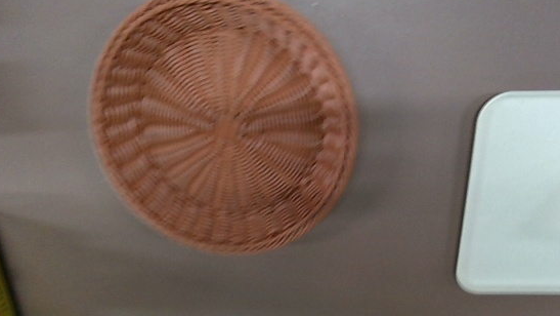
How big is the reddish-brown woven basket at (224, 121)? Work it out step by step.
Real size ≈ 29.0 cm
Edges: (125, 20), (322, 217)
Size in pixels = √((322 − 125)² + (217 − 20)²) = 279 px
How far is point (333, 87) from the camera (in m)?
0.416
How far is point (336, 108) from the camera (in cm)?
42.8
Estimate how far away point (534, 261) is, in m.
0.523
